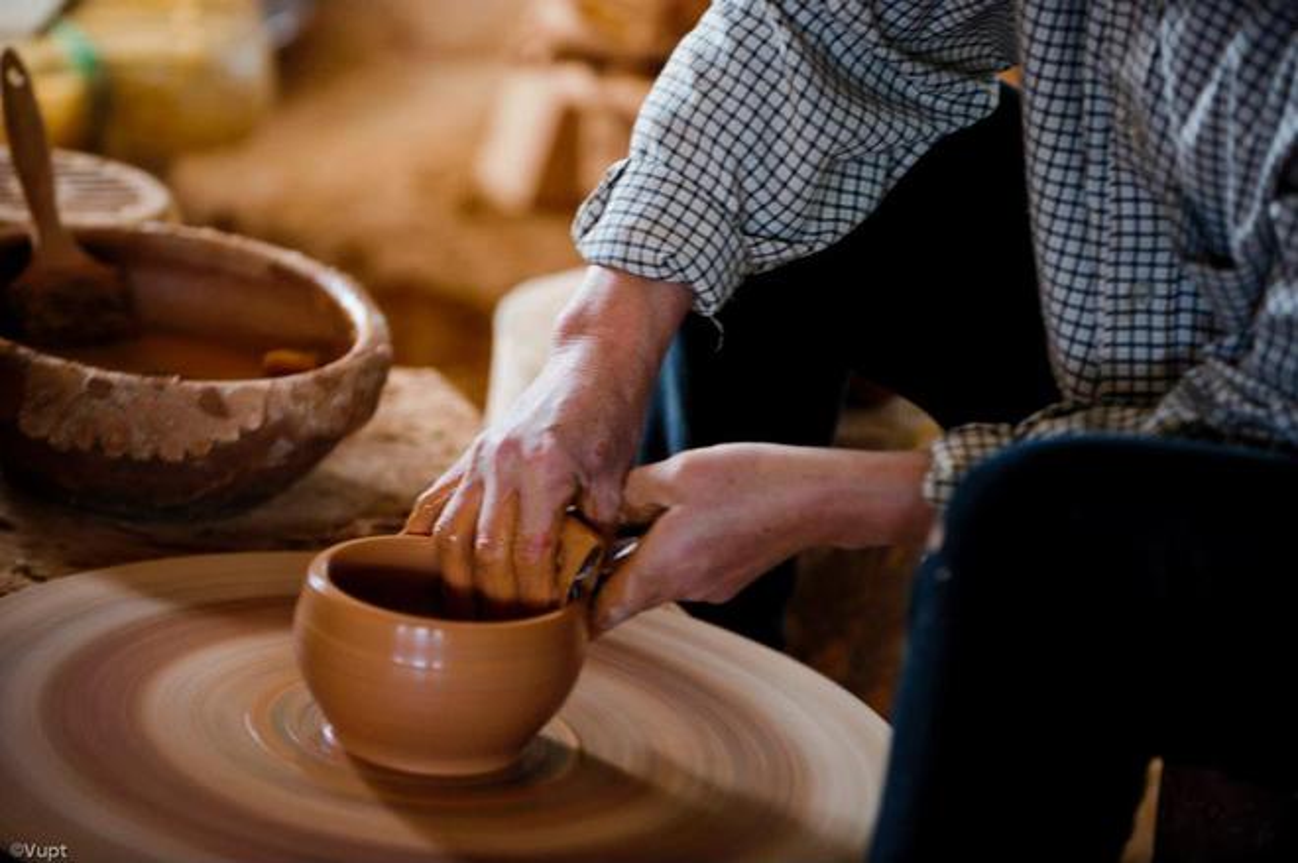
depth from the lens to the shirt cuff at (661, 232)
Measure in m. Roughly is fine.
Its depth is about 1.46 m.

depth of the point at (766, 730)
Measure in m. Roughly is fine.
Roughly 1.42 m.

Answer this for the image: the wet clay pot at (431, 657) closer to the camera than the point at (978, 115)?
yes

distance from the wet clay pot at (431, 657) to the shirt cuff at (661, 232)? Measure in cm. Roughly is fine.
Roughly 30 cm in a straight line.

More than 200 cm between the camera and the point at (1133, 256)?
no

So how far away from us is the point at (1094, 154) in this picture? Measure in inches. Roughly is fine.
Close to 55 in.

